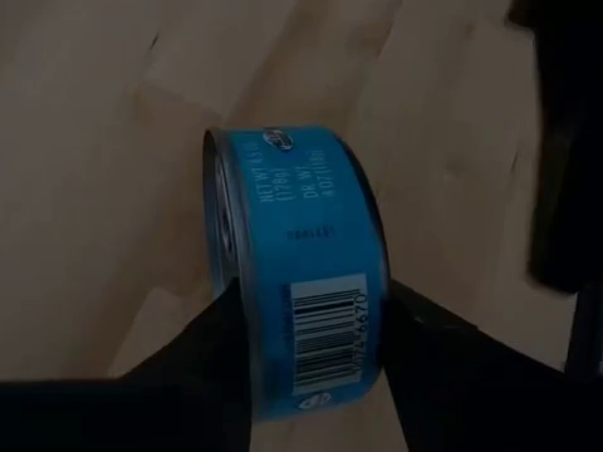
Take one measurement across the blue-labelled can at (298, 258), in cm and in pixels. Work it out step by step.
Actual size ≈ 7.0 cm
Opposite edges: (282, 127), (317, 408)
Size in the image = √((317 - 282)² + (408 - 127)²) = 283 px
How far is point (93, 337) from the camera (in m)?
0.15
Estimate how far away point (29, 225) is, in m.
0.15
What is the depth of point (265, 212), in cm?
8.7
